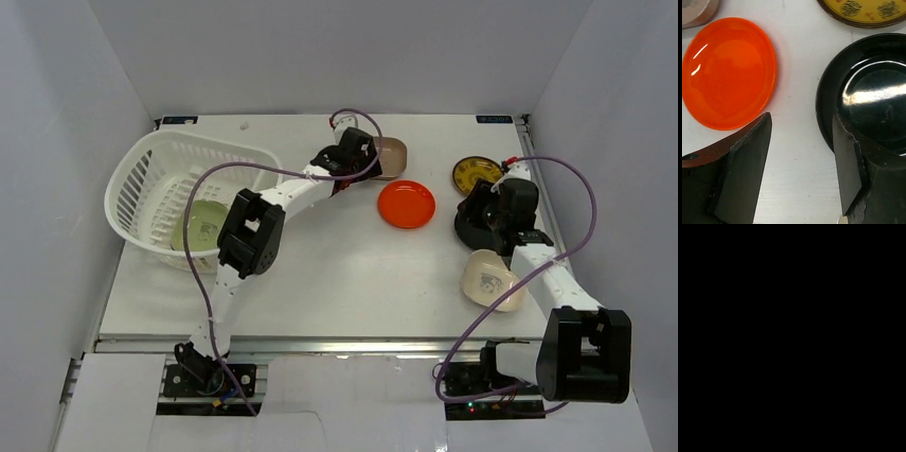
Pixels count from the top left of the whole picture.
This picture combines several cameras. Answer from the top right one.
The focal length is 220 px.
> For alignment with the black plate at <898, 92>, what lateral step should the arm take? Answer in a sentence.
The side offset from the fingertips to the black plate at <898, 92> works out to 10.0 centimeters right.
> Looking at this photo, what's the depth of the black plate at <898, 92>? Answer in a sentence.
The camera sees the black plate at <898, 92> at a depth of 23.0 centimeters.
